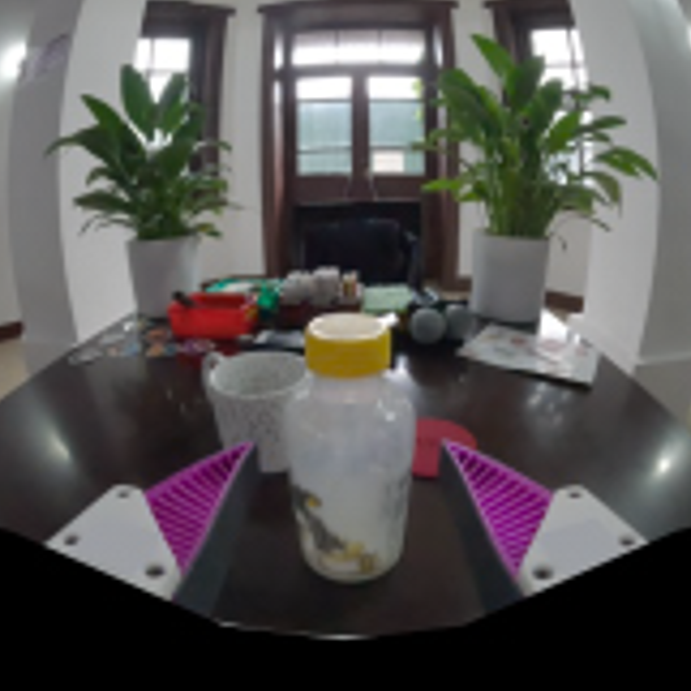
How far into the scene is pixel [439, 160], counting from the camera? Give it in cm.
313.5cm
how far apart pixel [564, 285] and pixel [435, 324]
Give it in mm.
2869mm
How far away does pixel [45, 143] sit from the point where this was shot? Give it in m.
0.866m
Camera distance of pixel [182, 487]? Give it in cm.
11.0cm
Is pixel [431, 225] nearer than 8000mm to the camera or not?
yes
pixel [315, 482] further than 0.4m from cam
no
